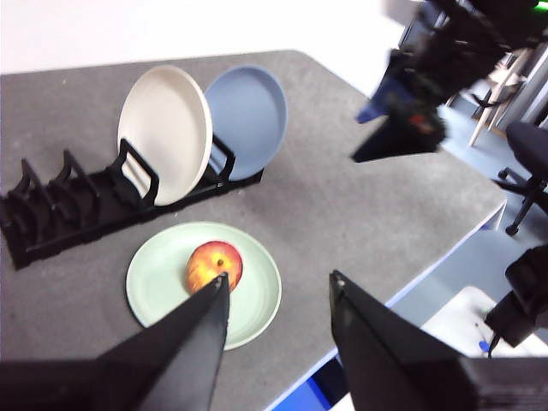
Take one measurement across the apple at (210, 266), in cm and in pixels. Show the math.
True size ≈ 7.3 cm
Opposite edges: (185, 267), (242, 265)
Size in the image = √((242 − 185)² + (267 − 265)²) = 57 px
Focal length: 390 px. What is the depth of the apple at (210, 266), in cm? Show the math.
Depth = focal length × true size ÷ size in the image = 390 × 7.3 ÷ 57 = 49.9 cm
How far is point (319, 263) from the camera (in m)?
0.618
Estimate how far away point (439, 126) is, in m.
0.386
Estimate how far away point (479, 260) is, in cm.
206.0
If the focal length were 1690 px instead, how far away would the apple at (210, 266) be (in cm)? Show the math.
Depth = focal length × true size ÷ size in the image = 1690 × 7.3 ÷ 57 = 216.4 cm
